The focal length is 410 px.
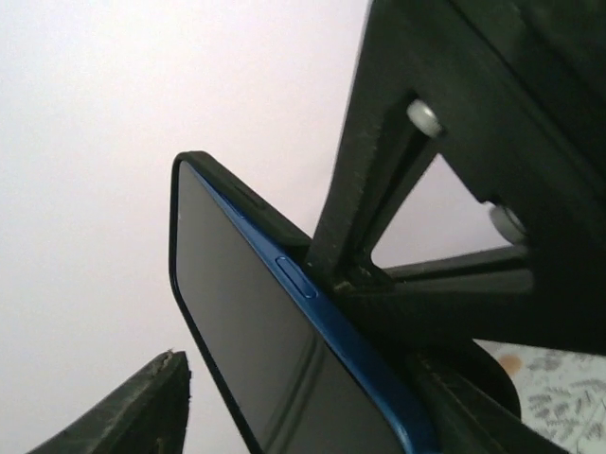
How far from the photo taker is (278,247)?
11.0 cm

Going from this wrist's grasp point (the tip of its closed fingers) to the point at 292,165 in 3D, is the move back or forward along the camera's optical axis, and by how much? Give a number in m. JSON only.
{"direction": "forward", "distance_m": 0.306}

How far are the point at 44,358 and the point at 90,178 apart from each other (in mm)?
204

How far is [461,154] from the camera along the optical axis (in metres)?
0.062

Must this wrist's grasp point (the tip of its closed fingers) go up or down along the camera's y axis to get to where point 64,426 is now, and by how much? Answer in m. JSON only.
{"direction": "down", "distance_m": 0.189}

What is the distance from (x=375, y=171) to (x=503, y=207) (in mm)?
26

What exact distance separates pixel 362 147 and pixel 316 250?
0.032m

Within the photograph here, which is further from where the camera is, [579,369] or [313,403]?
[579,369]

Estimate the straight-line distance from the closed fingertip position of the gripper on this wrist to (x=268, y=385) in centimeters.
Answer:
2.6

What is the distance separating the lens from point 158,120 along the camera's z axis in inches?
14.67

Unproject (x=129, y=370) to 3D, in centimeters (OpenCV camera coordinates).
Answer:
(-18.9, 15.6, 43.6)

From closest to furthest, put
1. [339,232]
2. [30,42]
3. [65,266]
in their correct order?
1. [339,232]
2. [30,42]
3. [65,266]

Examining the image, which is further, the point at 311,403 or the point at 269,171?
the point at 269,171

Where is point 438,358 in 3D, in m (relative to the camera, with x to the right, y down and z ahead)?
(0.027, 0.027, 0.084)

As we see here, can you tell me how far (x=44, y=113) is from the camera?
1.170ft

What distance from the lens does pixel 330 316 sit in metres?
0.095

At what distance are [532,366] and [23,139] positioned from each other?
0.555 meters

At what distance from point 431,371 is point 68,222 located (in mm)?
397

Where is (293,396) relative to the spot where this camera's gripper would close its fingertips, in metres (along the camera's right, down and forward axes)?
(-0.001, 0.009, 0.010)

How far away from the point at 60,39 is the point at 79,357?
31.3 cm

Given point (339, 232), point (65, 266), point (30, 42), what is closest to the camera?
point (339, 232)

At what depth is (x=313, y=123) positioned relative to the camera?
39.4 cm

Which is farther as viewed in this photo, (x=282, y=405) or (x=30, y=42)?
(x=30, y=42)

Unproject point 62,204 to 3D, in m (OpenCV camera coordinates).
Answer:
(-0.230, -0.021, 0.380)

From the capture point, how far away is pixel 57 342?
0.416 m

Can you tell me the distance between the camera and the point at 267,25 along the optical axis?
365 millimetres

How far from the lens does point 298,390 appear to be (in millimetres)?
102
